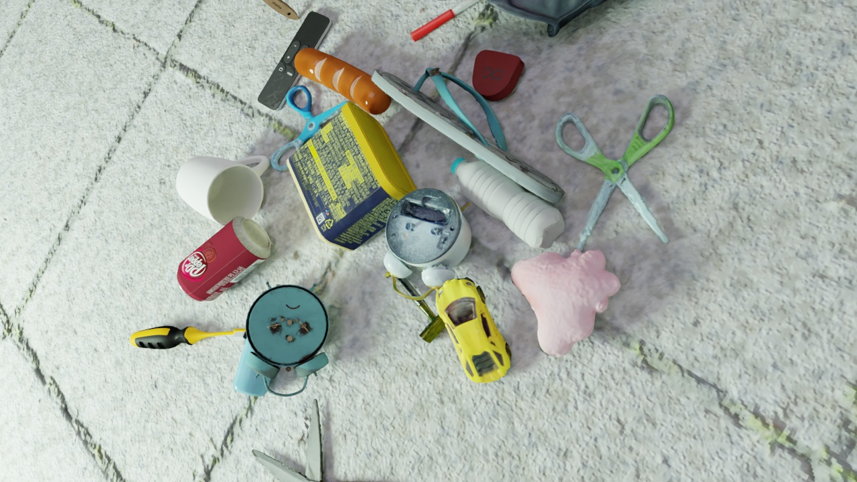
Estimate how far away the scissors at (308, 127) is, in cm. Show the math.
Edge pixels: (343, 101), (280, 171)
Real size across the line of sight ≈ 12.2 cm
Size in pixels = sqrt((343 - 280)^2 + (171 - 101)^2) = 94 px
Focal length ≈ 610 px
Depth = focal length * real size / size in pixels = 610 * 12.2 / 94 = 79.2 cm
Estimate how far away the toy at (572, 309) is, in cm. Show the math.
Edge pixels: (525, 259), (565, 354)
Real size across the line of sight ≈ 9.6 cm
Size in pixels = sqrt((565 - 525)^2 + (354 - 259)^2) = 103 px
Depth = focal length * real size / size in pixels = 610 * 9.6 / 103 = 56.9 cm
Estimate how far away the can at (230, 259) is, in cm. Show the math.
Edge pixels: (184, 292), (263, 228)
Real size across the line of sight ≈ 12.7 cm
Size in pixels = sqrt((263 - 184)^2 + (292 - 228)^2) = 102 px
Depth = focal length * real size / size in pixels = 610 * 12.7 / 102 = 76.0 cm
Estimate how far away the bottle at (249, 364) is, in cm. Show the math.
Edge pixels: (246, 335), (234, 389)
Real size across the line of sight ≈ 6.6 cm
Size in pixels = sqrt((246 - 234)^2 + (389 - 335)^2) = 55 px
Depth = focal length * real size / size in pixels = 610 * 6.6 / 55 = 73.2 cm
